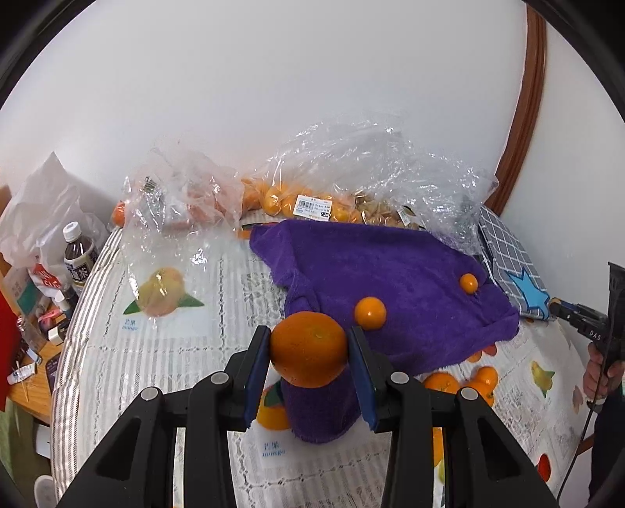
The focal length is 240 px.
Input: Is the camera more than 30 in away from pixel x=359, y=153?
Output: Nope.
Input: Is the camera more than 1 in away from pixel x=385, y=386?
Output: Yep.
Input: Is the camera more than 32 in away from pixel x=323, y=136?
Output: Nope.
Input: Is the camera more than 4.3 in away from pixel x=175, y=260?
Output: Yep.
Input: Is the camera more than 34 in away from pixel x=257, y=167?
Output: Nope.
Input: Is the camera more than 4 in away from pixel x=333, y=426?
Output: Yep.
